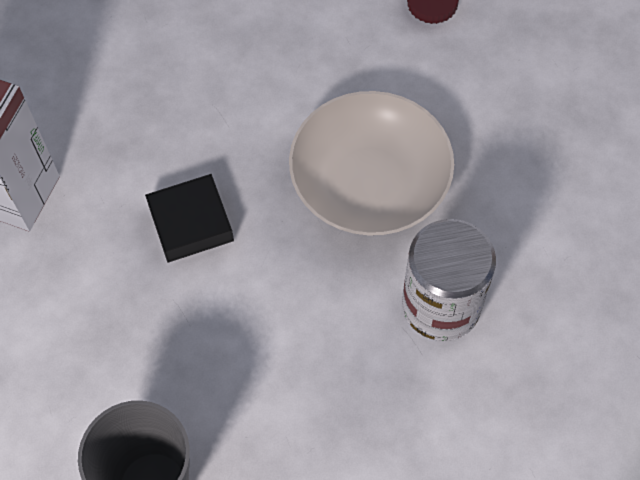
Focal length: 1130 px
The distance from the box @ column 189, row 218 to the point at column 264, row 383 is 0.172 metres.
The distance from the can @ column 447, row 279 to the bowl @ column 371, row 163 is 0.209 metres.
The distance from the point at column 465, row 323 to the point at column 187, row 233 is 0.271 metres.
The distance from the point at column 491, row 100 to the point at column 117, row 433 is 0.504 metres.
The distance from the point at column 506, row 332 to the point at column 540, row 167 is 0.179 metres.
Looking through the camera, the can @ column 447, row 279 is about 0.949 metres away.
